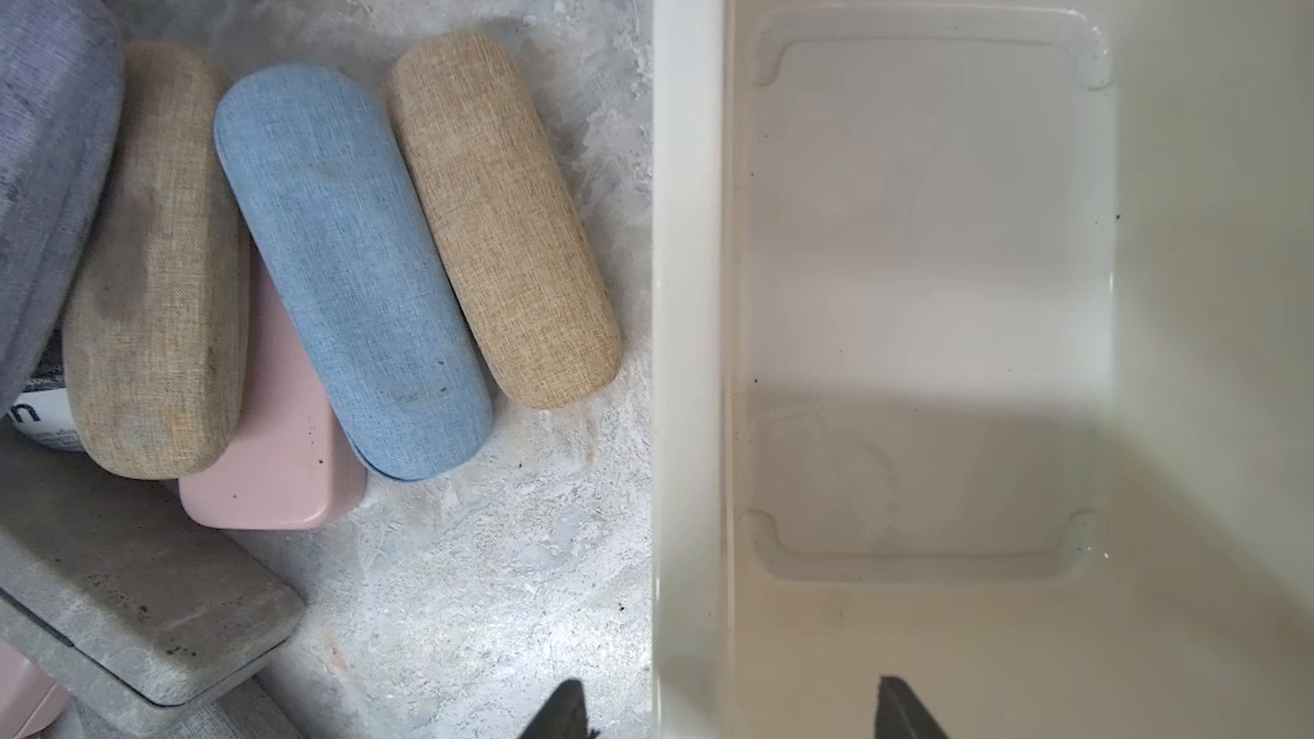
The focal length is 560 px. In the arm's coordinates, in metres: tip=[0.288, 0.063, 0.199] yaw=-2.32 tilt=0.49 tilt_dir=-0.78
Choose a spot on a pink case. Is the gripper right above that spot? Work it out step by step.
Pink case: at (287, 476)
Going straight down, the gripper lands at: (725, 685)
Gap right in the image ≈ -0.193 m
Gap up in the image ≈ 0.014 m
Image right, in the arm's axes = (cos(yaw), sin(yaw)) = (cos(-2.32), sin(-2.32)) = (-0.681, -0.732)
Image up, in the arm's axes = (-sin(yaw), cos(yaw)) = (0.732, -0.681)
Move = gap right · image right + gap up · image up = -0.193 · (-0.681, -0.732) + 0.014 · (0.732, -0.681) = (0.142, 0.132) m
Goal = tip + move = (0.288, 0.063) + (0.142, 0.132) = (0.430, 0.195) m
Distance to move = √(0.142² + 0.132²) = 0.194 m
Lined up (within 0.02 m)? 0.194 ≥ 0.02, so no
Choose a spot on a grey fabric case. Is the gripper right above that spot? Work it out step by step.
Grey fabric case: at (142, 609)
Going straight down, the gripper lands at: (725, 685)
Gap right in the image ≈ -0.228 m
Gap up in the image ≈ -0.031 m, ignoring height (the point only appears above the landing spot because of the viewpoint)
Image right, in the arm's axes = (cos(yaw), sin(yaw)) = (cos(-2.32), sin(-2.32)) = (-0.681, -0.732)
Image up, in the arm's axes = (-sin(yaw), cos(yaw)) = (0.732, -0.681)
Move = gap right · image right + gap up · image up = -0.228 · (-0.681, -0.732) + (-0.031) · (0.732, -0.681) = (0.133, 0.188) m
Goal = tip + move = (0.288, 0.063) + (0.133, 0.188) = (0.421, 0.251) m
Distance to move = √(0.133² + 0.188²) = 0.230 m
Lined up (within 0.02 m)? 0.230 ≥ 0.02, so no
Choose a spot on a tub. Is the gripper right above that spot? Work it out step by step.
Tub: at (1103, 403)
Going straight down, the gripper lands at: (725, 685)
Gap right in the image ≈ 0.193 m
Gap up in the image ≈ 0.047 m
Image right, in the arm's axes = (cos(yaw), sin(yaw)) = (cos(-2.32), sin(-2.32)) = (-0.681, -0.732)
Image up, in the arm's axes = (-sin(yaw), cos(yaw)) = (0.732, -0.681)
Move = gap right · image right + gap up · image up = 0.193 · (-0.681, -0.732) + 0.047 · (0.732, -0.681) = (-0.097, -0.173) m
Goal = tip + move = (0.288, 0.063) + (-0.097, -0.173) = (0.191, -0.110) m
Distance to move = √((-0.097)² + (-0.173)²) = 0.198 m
Lined up (within 0.02 m)? 0.198 ≥ 0.02, so no
